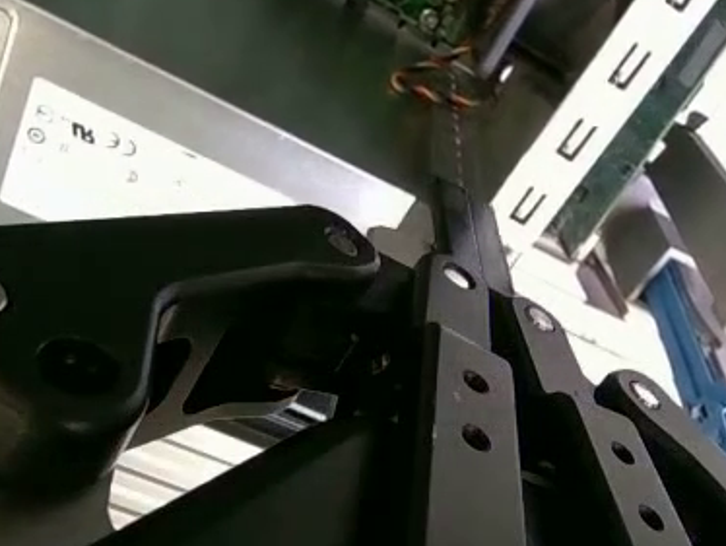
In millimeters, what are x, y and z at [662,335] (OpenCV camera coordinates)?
(137, 28, 341)

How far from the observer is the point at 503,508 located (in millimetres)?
73

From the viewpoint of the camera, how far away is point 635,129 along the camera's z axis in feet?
0.975

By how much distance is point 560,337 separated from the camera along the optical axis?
0.120 meters

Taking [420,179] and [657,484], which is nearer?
[657,484]

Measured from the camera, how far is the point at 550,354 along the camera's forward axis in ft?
0.373

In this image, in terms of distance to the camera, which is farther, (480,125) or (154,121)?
(480,125)

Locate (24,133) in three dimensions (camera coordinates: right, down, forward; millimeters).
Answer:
(-94, -39, 219)

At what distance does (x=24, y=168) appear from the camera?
0.738 feet

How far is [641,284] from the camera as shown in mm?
364

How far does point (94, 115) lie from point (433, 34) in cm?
17.2

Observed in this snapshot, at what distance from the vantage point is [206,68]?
219mm

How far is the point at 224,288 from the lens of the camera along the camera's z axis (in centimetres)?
9.3

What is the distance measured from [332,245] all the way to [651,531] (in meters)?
0.055

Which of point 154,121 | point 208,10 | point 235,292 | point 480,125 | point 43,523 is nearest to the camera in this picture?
point 43,523

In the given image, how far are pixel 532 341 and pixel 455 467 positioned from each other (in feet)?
0.145

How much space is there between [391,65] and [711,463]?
228 mm

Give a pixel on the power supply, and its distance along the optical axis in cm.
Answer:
(171, 57), 21.4 cm
